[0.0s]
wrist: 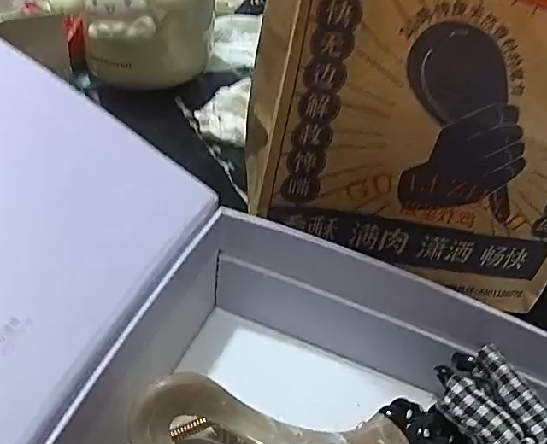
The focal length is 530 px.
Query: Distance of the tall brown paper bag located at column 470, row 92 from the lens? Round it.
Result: The depth of the tall brown paper bag located at column 470, row 92 is 0.18 m.
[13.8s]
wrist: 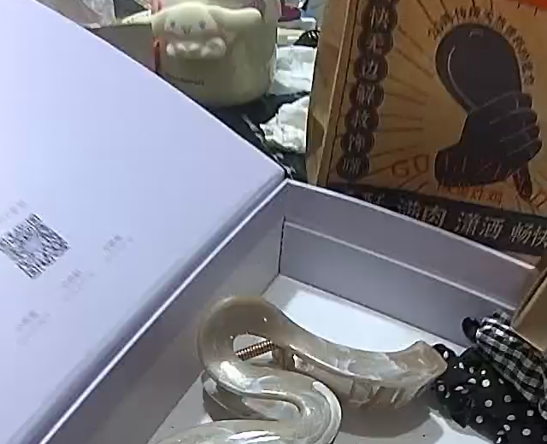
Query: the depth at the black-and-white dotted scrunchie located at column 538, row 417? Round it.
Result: From where the picture was taken, the black-and-white dotted scrunchie located at column 538, row 417 is about 0.18 m away.
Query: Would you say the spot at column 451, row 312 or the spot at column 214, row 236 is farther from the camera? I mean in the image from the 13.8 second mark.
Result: Comparing the spot at column 214, row 236 and the spot at column 451, row 312, the more distant object is the spot at column 451, row 312.
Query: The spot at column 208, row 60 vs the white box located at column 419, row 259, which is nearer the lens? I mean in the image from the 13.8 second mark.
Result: In the depth comparison of the spot at column 208, row 60 and the white box located at column 419, row 259, the closer one is the white box located at column 419, row 259.
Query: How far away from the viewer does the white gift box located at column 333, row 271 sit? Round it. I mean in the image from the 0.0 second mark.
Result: The white gift box located at column 333, row 271 lies at roughly 0.19 m from the camera.
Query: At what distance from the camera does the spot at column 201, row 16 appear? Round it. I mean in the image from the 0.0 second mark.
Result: The distance from the camera to the spot at column 201, row 16 comes out to 0.33 m.
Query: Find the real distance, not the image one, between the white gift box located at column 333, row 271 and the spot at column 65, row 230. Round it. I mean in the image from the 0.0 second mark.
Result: The actual distance between the white gift box located at column 333, row 271 and the spot at column 65, row 230 is close to 0.10 m.
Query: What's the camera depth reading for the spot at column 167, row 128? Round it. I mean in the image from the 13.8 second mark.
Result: Looking through the camera, the spot at column 167, row 128 is about 0.22 m away.
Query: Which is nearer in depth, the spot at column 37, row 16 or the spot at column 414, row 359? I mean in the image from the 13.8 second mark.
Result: Of the spot at column 37, row 16 and the spot at column 414, row 359, nearest the camera position is the spot at column 414, row 359.
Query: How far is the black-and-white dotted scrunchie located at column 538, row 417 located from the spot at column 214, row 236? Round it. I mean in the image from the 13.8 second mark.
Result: The actual distance between the black-and-white dotted scrunchie located at column 538, row 417 and the spot at column 214, row 236 is close to 0.14 m.
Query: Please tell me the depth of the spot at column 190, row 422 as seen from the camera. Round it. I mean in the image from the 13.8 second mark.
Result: Measured from the camera, the spot at column 190, row 422 is 0.19 m away.
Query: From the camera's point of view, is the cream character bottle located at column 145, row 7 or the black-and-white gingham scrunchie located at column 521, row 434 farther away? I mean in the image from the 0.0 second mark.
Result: In terms of distance to the camera, between the black-and-white gingham scrunchie located at column 521, row 434 and the cream character bottle located at column 145, row 7 the larger belongs to the cream character bottle.
